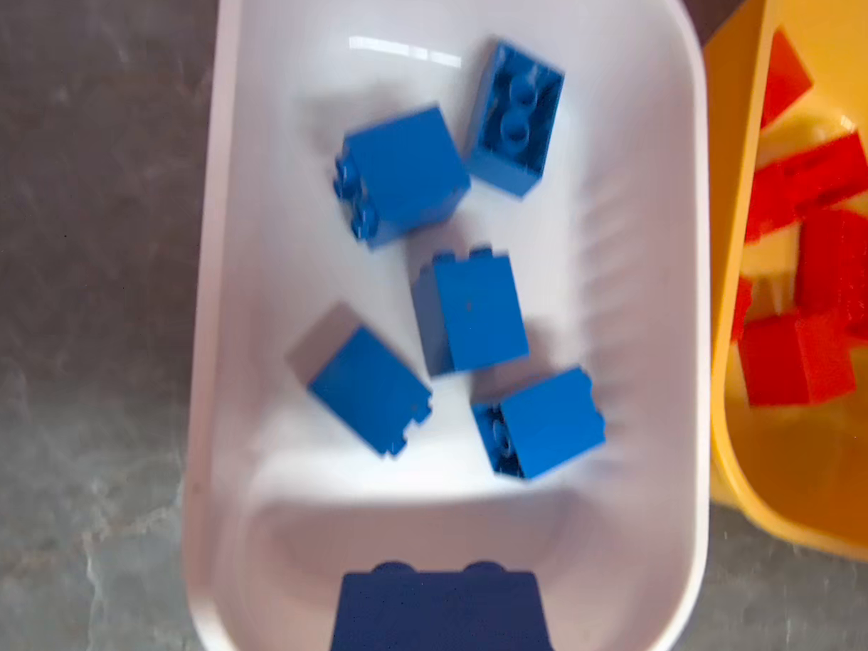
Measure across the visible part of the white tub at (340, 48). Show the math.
Physical span ≈ 16.3 cm
Edge pixels: (195, 344), (708, 344)
Span in pixels = 708 - 195 = 513 px
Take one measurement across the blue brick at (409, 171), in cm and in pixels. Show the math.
Physical span ≈ 4.8 cm
Edge pixels: (340, 199), (458, 153)
Span in pixels = √((458 - 340)² + (199 - 153)²) = 127 px
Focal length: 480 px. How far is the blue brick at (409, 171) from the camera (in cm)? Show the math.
Distance from the camera = focal length · physical span / span in pixels = 480 · 4.8 / 127 = 18.1 cm
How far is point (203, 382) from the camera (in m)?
0.12
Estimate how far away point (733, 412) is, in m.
0.25
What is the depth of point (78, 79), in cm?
17.8
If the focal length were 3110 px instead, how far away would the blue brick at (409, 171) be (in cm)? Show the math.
Distance from the camera = focal length · physical span / span in pixels = 3110 · 4.8 / 127 = 117.5 cm
